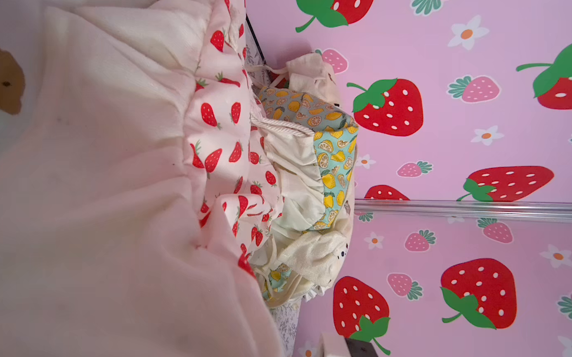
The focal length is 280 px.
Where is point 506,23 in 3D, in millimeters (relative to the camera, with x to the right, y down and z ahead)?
(393, -264, 533)

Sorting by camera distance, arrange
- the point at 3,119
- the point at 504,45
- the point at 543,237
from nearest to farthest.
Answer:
the point at 3,119 → the point at 504,45 → the point at 543,237

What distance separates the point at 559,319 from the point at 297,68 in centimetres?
82.2

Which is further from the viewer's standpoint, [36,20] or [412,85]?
[412,85]

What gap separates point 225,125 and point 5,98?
0.13 meters

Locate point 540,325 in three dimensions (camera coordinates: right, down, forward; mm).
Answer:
(595, 324, 727)

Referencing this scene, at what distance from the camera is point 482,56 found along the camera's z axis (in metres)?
0.58

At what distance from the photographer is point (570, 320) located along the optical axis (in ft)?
2.35

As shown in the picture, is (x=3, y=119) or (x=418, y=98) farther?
(x=418, y=98)

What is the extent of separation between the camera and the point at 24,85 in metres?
0.14

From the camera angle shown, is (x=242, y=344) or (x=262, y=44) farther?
(x=262, y=44)

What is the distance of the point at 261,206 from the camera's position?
283 mm

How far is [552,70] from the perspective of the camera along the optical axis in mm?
578

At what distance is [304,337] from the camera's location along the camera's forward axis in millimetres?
863

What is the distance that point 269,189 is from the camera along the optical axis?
31.4cm

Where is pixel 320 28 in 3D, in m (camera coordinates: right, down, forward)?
(0.071, -0.308, 0.606)

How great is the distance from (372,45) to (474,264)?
639 millimetres

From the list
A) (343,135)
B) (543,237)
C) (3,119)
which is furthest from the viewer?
(543,237)

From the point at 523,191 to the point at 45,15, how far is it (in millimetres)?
1044

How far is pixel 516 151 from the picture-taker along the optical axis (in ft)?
2.41

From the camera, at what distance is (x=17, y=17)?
128 millimetres

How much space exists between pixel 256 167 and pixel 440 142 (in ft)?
2.10

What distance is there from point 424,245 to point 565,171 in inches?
14.44
